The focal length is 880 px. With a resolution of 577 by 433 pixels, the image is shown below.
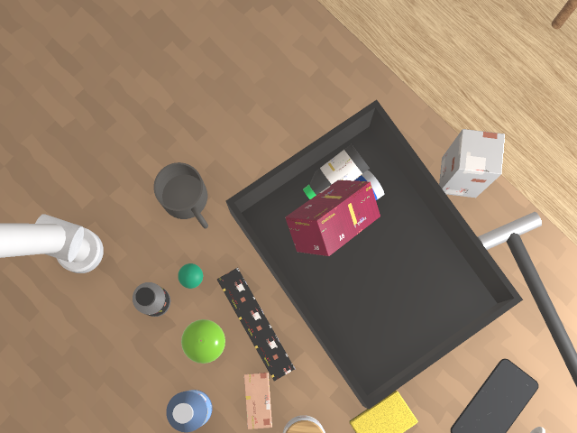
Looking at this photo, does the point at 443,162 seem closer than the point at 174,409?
No

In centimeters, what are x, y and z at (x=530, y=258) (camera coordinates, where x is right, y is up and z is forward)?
(41.5, -7.2, 151.4)

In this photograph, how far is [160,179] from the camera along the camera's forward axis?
1.493 m

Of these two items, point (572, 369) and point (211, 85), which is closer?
point (572, 369)

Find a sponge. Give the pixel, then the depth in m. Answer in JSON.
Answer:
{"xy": [385, 417], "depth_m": 1.459}

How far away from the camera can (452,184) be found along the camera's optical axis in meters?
1.471

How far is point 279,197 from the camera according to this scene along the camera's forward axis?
1550 millimetres

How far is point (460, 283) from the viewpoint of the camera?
152.3 centimetres

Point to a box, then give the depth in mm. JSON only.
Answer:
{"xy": [255, 324], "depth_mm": 1481}

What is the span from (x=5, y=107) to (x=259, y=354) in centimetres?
63.2

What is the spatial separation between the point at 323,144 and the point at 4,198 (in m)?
0.571

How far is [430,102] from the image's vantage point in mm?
2333

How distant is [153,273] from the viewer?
1.530 m

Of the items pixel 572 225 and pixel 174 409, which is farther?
pixel 572 225

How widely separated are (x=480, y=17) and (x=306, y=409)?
132.2 centimetres

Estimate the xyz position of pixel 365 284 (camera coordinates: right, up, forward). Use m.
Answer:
(0.133, -0.117, 1.523)

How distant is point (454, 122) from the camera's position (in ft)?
7.624

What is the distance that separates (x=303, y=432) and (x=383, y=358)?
209 millimetres

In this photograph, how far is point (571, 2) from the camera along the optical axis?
2.208 metres
